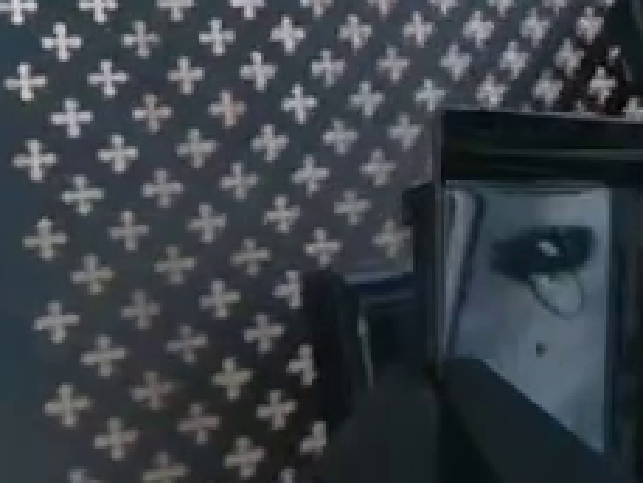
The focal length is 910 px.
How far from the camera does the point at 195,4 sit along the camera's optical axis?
0.198 meters

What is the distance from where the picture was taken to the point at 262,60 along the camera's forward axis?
200mm

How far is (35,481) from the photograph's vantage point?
170 mm

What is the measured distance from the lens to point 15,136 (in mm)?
180

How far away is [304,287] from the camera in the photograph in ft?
0.635

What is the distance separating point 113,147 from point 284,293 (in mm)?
46

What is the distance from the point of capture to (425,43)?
0.214 m

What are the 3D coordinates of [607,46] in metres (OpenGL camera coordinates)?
(0.073, 0.050, -0.231)

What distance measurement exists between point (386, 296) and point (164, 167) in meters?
0.053

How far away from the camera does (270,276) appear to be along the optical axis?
0.192 m

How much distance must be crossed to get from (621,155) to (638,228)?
1.4cm

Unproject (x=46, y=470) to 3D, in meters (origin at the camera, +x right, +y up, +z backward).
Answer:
(-0.051, -0.042, -0.171)

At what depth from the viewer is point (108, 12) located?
0.191 m

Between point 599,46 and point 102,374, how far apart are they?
0.145 metres

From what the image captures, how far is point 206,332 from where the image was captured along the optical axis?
18.5 centimetres

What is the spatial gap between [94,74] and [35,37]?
1.3 centimetres

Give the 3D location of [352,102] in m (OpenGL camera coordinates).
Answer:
(0.007, 0.031, -0.205)

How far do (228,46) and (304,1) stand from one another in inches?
0.84
